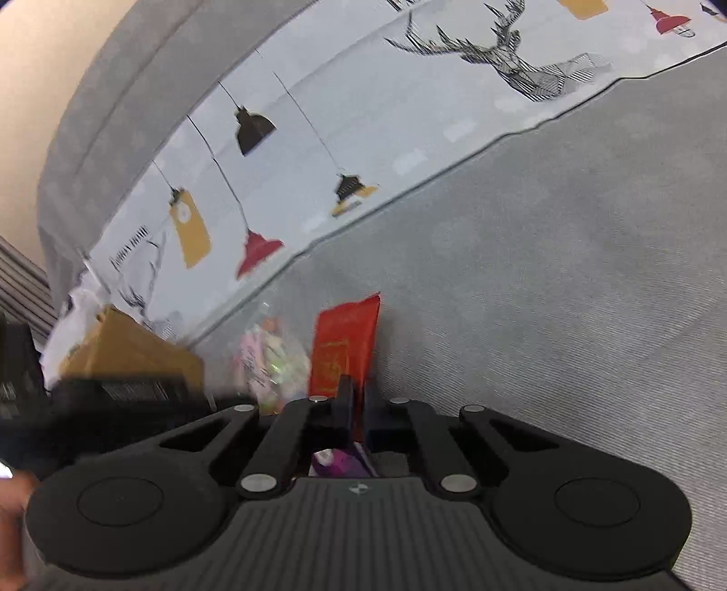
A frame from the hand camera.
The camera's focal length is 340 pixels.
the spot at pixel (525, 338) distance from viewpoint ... 16 cm
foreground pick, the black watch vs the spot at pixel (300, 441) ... not in this picture
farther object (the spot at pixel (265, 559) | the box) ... the box
